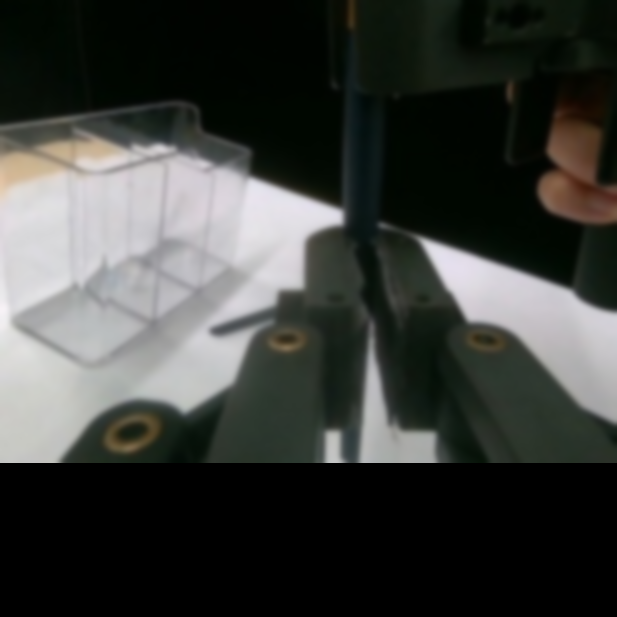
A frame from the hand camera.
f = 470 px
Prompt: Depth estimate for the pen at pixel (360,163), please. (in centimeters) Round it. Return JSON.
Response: {"answer_cm": 9}

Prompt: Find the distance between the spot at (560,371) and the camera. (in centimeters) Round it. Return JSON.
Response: {"answer_cm": 29}

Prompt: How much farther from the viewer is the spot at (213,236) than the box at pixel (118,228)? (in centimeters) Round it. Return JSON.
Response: {"answer_cm": 8}

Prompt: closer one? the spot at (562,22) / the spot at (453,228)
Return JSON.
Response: {"answer": "spot at (562,22)"}

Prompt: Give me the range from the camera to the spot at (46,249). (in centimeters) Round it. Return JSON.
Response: {"answer_cm": 21}

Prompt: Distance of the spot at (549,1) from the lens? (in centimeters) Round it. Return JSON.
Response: {"answer_cm": 8}

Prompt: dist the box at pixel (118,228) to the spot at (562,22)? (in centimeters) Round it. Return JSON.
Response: {"answer_cm": 18}

